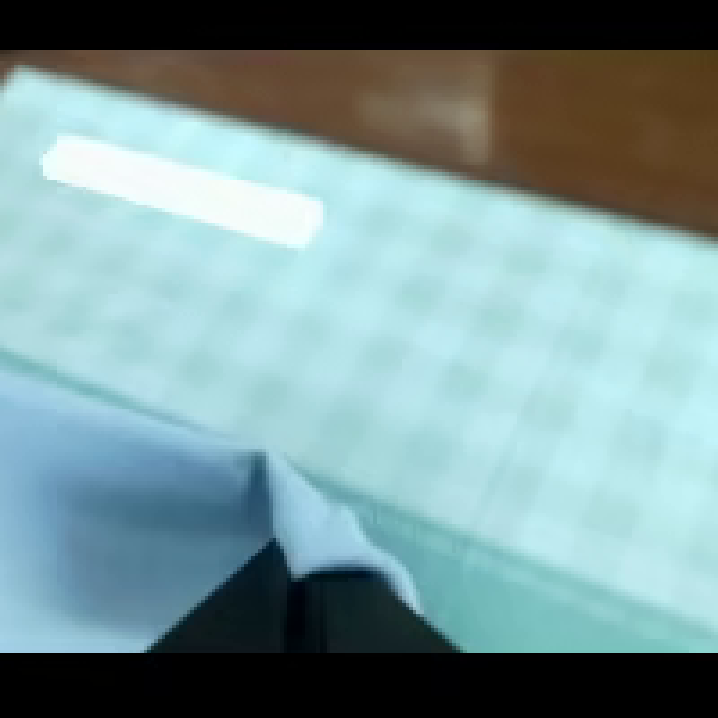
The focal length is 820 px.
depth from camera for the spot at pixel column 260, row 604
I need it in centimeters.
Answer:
14.6
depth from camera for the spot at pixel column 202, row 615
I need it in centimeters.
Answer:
14.0
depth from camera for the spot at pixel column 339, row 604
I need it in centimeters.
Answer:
15.0
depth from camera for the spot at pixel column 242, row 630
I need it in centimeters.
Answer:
13.5
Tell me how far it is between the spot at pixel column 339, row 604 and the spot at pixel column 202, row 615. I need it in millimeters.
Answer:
26
